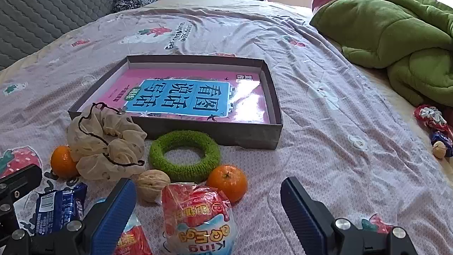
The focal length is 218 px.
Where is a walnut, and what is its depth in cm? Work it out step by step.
Pixel: (152, 184)
Edges: (148, 169), (158, 202)
Apparent size = √((158 - 148)² + (202 - 169)²) = 34 px
Actual size ≈ 3.2 cm
Distance = focal length · actual size / apparent size = 218 · 3.2 / 34 = 20.5 cm
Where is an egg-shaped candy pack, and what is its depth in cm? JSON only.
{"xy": [200, 232], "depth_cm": 13.3}
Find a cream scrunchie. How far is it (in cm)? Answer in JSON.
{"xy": [106, 143], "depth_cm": 20.8}
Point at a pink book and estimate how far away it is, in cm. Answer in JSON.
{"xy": [198, 97], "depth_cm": 35.6}
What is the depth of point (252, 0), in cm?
144.4
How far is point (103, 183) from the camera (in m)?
0.208
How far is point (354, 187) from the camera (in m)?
0.204
